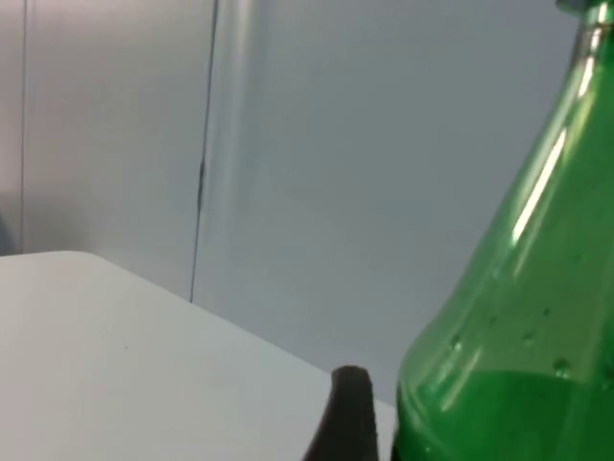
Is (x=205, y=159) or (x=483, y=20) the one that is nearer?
(x=483, y=20)

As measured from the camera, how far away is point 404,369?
1.389 ft

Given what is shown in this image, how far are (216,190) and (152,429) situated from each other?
24.7 centimetres

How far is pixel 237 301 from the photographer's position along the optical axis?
54.3cm

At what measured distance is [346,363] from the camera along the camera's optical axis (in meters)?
0.463

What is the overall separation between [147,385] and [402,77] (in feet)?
0.917

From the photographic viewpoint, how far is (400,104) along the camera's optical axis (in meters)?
0.407

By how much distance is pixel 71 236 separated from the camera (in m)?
0.742

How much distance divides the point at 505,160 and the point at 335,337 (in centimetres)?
19.1

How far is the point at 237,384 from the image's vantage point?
1.427 feet

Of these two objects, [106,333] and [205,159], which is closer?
[106,333]

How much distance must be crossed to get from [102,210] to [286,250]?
0.297m

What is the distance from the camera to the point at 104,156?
0.671 m

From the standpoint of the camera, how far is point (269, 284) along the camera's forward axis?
512mm

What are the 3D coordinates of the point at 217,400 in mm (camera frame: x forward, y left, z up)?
(410, 62, -107)

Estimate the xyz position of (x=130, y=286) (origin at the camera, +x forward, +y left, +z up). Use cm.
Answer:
(60.9, 18.1, -4.1)

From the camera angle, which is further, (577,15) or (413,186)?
(413,186)
